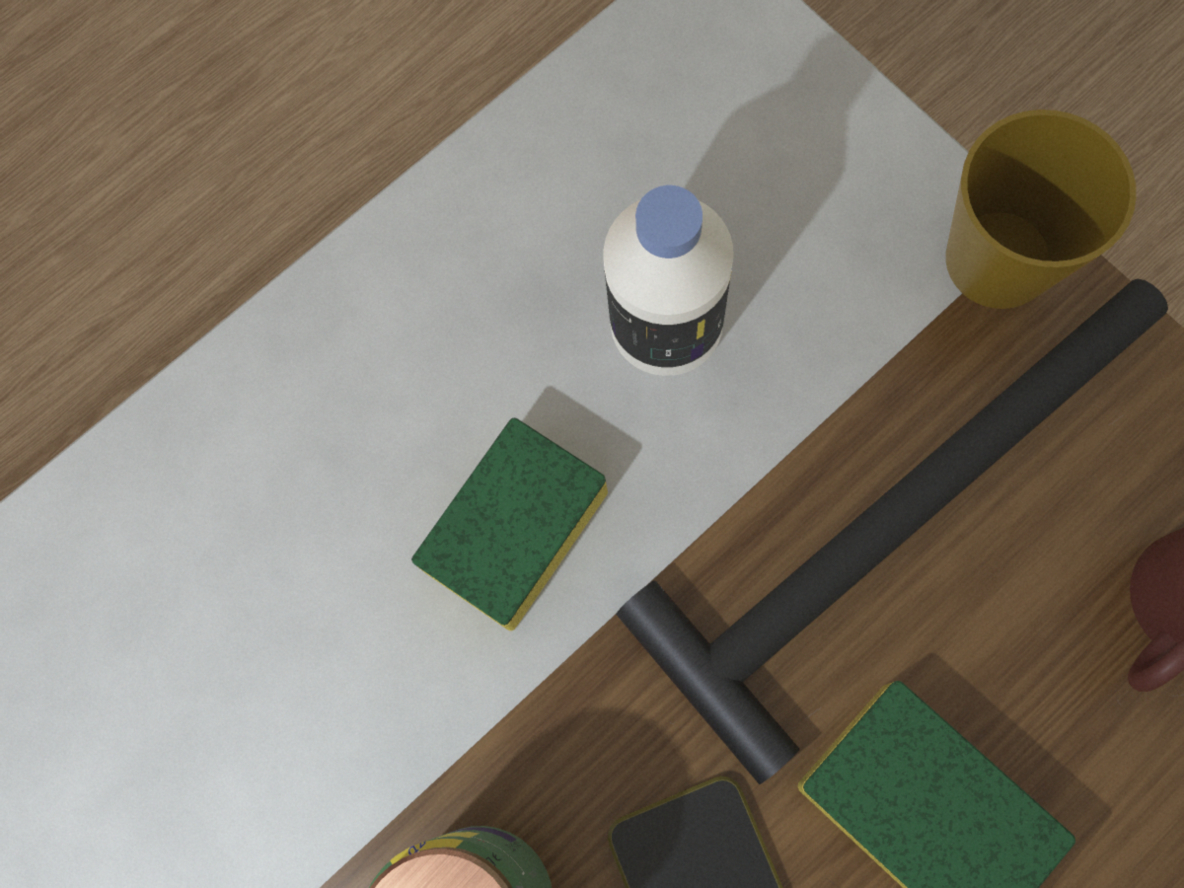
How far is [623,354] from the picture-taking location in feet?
2.235

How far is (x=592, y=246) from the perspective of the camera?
70.1cm

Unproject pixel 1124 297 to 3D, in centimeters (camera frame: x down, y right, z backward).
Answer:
(-7.7, 28.1, -65.3)

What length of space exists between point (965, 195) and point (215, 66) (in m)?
1.196

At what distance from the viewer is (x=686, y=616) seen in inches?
24.91

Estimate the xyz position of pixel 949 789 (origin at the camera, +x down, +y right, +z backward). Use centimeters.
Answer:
(16.5, 17.0, -58.9)

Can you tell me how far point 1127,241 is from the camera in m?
1.424

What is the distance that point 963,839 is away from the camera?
1.912ft

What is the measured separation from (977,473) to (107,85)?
129.6 centimetres

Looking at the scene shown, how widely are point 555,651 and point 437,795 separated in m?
0.094

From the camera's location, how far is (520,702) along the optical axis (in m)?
0.639

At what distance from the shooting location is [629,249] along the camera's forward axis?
576 mm

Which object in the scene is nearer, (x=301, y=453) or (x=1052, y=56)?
(x=301, y=453)

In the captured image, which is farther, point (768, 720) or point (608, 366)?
point (608, 366)

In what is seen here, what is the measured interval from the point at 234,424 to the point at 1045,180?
45.7 centimetres

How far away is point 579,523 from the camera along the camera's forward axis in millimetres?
637

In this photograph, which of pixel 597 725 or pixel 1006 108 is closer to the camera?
pixel 597 725

